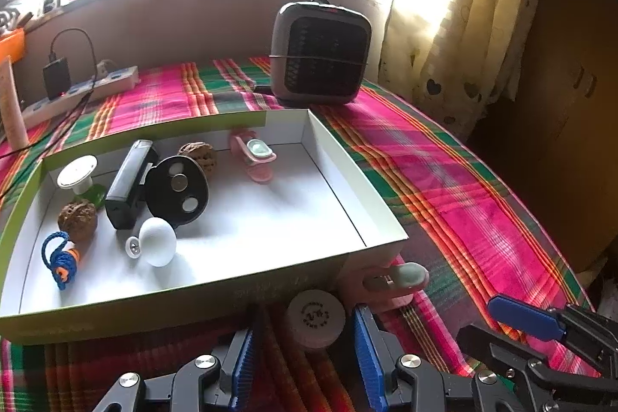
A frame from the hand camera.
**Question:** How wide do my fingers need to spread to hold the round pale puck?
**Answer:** 3 cm

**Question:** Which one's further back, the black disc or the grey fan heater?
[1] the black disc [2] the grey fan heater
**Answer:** 2

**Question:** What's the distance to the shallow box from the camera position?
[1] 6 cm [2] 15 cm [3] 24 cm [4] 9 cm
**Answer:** 4

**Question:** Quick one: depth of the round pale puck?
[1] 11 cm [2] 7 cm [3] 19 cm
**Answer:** 1

